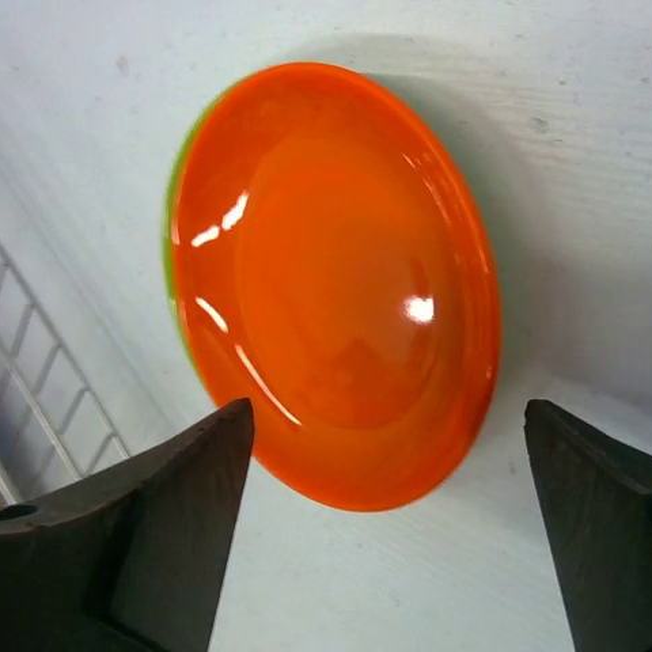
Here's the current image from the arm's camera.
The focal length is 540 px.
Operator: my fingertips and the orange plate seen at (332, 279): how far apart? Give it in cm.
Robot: 6.3
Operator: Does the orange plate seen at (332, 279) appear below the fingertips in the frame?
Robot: no
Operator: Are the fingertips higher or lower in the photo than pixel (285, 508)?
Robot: higher
